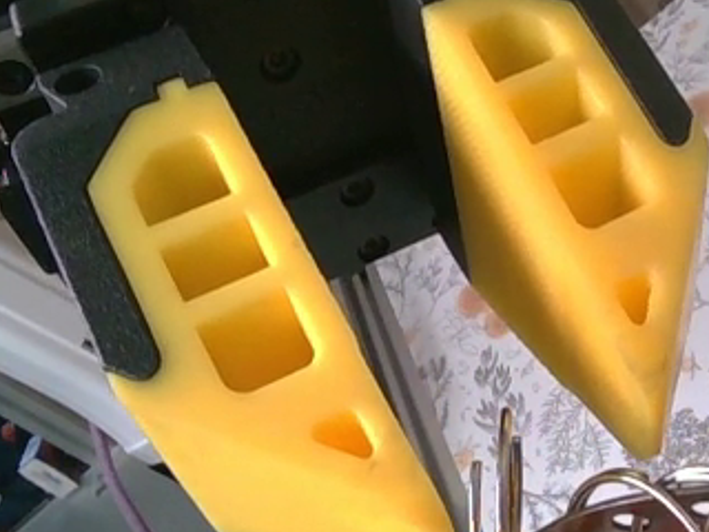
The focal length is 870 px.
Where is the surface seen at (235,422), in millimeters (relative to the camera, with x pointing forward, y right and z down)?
(95, -12, 17)

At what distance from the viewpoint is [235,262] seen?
0.108 meters

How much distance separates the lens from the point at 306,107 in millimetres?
145

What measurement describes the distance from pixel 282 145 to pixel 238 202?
45 millimetres

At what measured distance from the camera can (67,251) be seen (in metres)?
0.105

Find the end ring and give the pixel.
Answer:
(508, 468)

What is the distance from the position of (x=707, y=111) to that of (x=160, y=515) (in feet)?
1.779

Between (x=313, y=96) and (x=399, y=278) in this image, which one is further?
(x=399, y=278)

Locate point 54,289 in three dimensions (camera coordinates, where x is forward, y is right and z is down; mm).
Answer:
(472, -153, 12)

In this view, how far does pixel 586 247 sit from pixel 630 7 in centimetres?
74.6

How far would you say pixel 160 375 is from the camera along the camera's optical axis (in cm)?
9.7

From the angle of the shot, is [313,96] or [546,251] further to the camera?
[313,96]

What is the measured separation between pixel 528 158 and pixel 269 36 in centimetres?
5.0

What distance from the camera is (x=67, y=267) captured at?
10.4 cm

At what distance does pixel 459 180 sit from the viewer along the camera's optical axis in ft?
0.432

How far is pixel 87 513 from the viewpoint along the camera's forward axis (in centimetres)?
84.0

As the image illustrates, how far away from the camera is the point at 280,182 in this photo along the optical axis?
154 millimetres

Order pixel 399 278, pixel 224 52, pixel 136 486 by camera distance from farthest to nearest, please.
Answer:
pixel 136 486, pixel 399 278, pixel 224 52
